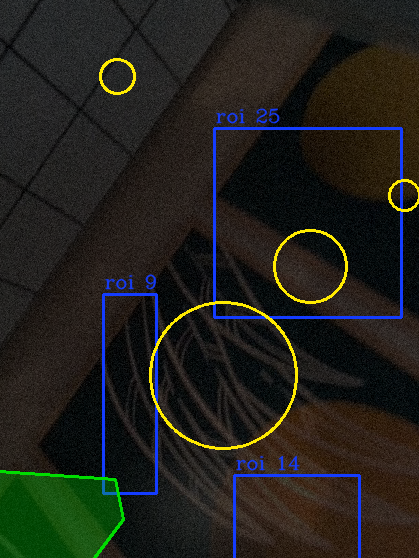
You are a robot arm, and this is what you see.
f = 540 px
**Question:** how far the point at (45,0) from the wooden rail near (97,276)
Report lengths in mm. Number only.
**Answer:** 287

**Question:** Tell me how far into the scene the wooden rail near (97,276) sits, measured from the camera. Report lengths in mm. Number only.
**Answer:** 625

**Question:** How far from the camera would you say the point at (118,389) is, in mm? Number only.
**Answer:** 577

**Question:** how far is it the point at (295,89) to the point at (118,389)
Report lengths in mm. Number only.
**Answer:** 375

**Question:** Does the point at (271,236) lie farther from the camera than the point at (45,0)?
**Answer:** Yes

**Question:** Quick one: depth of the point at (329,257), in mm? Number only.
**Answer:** 523

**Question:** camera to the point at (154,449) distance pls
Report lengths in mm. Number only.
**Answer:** 538

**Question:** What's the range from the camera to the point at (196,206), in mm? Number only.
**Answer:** 604

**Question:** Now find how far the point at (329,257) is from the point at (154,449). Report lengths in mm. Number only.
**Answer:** 257

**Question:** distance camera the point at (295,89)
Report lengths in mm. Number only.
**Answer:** 594

